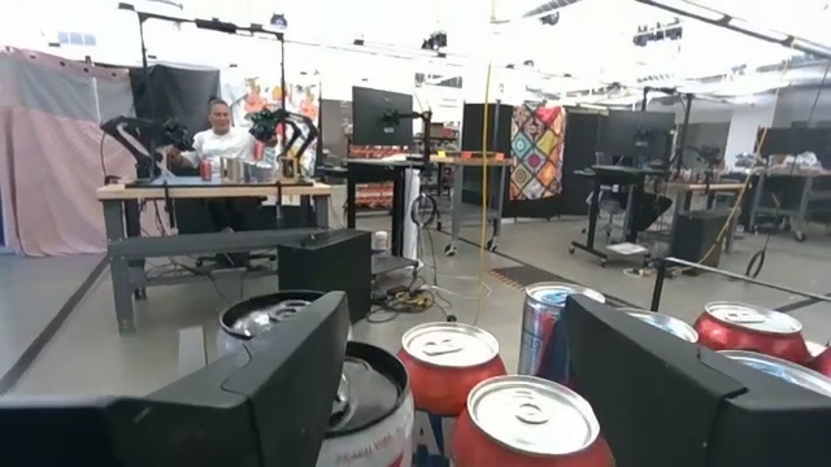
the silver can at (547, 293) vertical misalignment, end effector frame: 0.08 m down
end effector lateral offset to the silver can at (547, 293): 0.08 m to the right
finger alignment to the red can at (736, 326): 0.20 m to the right, 0.09 m down
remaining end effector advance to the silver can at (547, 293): 0.16 m
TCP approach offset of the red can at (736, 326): 0.14 m
